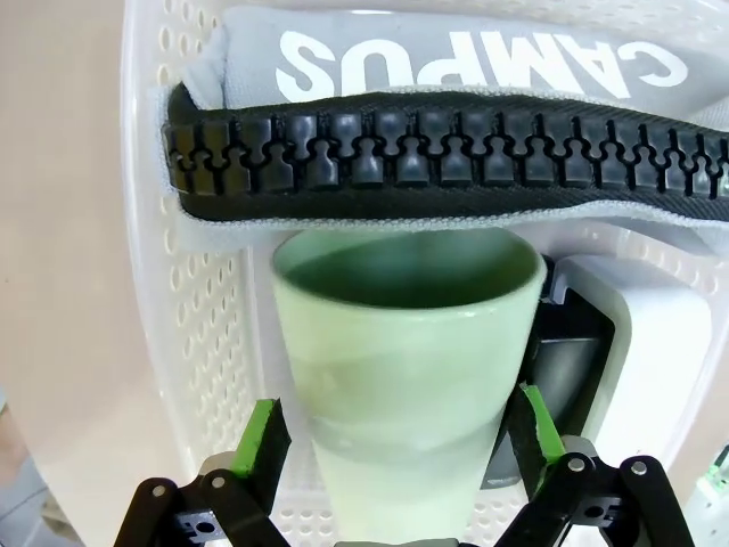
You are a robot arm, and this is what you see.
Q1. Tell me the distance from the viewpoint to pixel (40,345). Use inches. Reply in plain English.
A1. Pixel (40,345) sits 8.0 in from the camera.

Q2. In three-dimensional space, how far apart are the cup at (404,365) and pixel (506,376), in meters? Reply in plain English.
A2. The distance separating the cup at (404,365) and pixel (506,376) is roughly 0.035 m.

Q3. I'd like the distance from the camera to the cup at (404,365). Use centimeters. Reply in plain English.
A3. The z-distance from the camera to the cup at (404,365) is 10.4 cm.

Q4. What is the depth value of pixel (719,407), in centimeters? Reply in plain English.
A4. The estimated depth of pixel (719,407) from the camera is 25.4 cm.

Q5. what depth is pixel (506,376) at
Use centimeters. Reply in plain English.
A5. The depth of pixel (506,376) is 11.7 cm.

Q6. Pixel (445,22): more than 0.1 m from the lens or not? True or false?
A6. True

